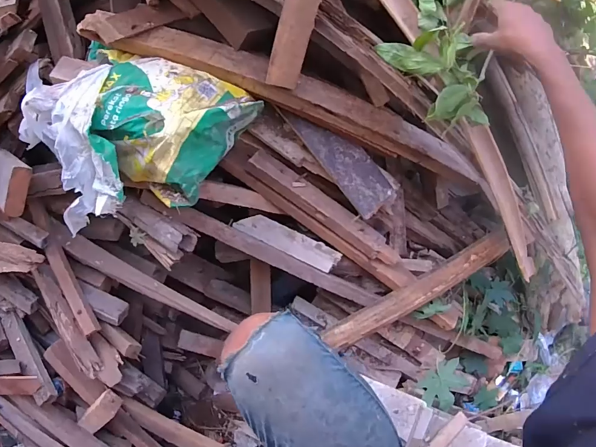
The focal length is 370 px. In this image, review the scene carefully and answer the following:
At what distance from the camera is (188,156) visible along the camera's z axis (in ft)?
2.115

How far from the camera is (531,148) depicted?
86.0cm

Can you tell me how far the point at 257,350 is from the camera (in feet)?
1.027

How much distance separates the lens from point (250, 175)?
33.12 inches

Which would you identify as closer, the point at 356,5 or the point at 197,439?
the point at 356,5

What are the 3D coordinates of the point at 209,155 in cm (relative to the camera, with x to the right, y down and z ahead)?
(-16.6, -13.0, 68.2)

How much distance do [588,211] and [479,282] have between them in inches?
29.72

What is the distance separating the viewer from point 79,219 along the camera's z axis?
0.634 m

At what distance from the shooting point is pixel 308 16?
0.580 m

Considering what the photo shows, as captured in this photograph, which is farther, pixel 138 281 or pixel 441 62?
pixel 138 281

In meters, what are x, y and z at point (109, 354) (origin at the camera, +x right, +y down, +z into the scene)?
(-0.470, 0.320, 0.800)

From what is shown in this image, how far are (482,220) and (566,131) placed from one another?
1014 mm

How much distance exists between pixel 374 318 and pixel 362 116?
1.471 feet

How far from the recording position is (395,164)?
0.950 meters

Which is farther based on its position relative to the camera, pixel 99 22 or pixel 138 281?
pixel 138 281

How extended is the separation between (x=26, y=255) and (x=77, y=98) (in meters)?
0.412

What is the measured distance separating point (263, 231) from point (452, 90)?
0.532 m

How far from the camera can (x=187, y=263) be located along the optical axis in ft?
3.887

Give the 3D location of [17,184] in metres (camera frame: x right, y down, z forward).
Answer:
(-0.552, -0.086, 0.579)

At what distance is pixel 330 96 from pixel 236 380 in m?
0.605

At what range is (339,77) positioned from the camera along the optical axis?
0.832m

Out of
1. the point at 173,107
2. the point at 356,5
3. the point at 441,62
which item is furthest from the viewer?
the point at 356,5

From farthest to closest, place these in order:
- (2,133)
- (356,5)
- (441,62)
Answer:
(2,133)
(356,5)
(441,62)
